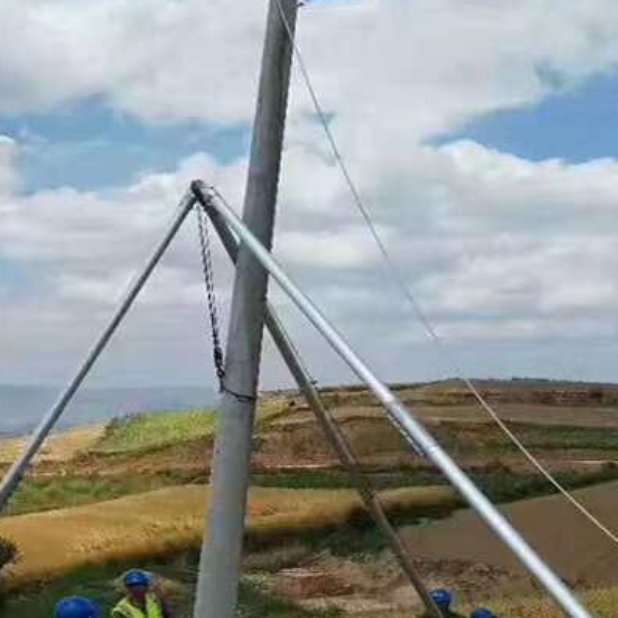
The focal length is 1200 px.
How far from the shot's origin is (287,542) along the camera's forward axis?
44.8m

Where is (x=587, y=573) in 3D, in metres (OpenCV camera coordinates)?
(7.94, 7.55, 34.13)

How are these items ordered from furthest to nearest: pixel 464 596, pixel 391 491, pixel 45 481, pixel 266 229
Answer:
pixel 45 481 → pixel 391 491 → pixel 464 596 → pixel 266 229

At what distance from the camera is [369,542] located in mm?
43182

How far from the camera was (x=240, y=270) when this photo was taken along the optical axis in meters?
9.21

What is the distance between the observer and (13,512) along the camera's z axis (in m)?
61.9

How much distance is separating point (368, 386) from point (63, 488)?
6609 cm

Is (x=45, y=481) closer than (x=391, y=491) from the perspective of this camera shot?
No

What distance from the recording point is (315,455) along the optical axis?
69.0 m

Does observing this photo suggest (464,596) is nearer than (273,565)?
Yes

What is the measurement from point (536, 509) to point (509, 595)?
41.8ft

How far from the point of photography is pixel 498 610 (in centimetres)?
1808

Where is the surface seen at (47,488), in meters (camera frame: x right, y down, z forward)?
(-15.48, 10.59, 70.01)

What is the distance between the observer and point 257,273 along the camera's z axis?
914 centimetres

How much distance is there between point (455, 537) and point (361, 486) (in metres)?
33.2

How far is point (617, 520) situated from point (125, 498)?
25322 mm

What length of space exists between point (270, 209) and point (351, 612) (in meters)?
23.2

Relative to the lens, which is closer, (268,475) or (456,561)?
(456,561)

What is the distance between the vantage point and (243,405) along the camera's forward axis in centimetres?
909

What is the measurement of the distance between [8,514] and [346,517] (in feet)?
68.7

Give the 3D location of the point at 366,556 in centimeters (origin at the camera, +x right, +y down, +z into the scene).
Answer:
(197, 844, 4060)

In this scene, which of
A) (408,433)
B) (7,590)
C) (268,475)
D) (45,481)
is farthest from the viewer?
(45,481)

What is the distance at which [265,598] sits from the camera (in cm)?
3449
